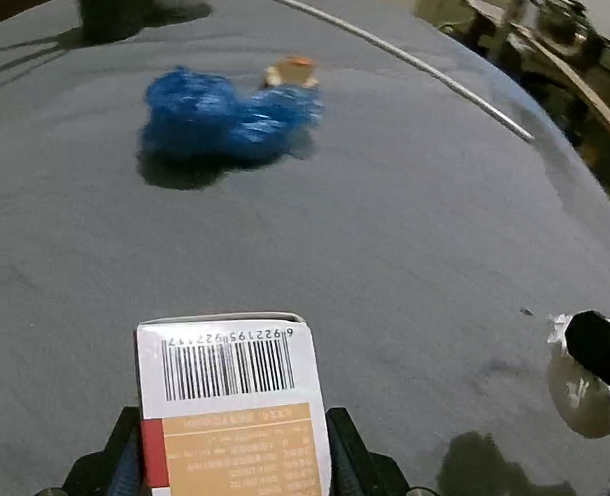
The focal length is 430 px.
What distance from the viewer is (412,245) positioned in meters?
0.282

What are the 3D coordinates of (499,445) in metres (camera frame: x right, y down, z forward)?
(0.115, 0.106, 0.207)

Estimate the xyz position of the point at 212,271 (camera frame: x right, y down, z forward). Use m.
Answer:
(-0.053, 0.013, 0.243)

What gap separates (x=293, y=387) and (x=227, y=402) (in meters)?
0.018

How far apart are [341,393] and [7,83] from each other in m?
0.424

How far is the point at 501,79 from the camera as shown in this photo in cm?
50.0

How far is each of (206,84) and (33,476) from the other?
25.5 cm

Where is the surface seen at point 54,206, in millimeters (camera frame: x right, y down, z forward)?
(-165, -32, 252)

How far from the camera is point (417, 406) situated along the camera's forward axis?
215 mm

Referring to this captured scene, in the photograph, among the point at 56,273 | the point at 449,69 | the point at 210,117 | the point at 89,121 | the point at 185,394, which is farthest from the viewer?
the point at 449,69

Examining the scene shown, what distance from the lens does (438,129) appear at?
1.237ft

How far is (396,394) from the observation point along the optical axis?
217mm

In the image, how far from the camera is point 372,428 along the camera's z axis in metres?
0.204

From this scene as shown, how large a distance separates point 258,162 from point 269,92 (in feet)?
0.177

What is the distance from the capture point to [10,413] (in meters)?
0.168

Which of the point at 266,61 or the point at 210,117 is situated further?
the point at 266,61

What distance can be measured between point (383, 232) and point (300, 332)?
184 millimetres

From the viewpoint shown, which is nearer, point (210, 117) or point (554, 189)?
point (210, 117)

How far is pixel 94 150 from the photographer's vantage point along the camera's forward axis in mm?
290

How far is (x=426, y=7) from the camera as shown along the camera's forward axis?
1.404 meters

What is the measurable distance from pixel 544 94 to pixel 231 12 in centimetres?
89.9

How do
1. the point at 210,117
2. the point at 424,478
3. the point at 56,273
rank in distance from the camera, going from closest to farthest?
1. the point at 424,478
2. the point at 56,273
3. the point at 210,117

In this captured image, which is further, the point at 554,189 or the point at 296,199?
the point at 554,189
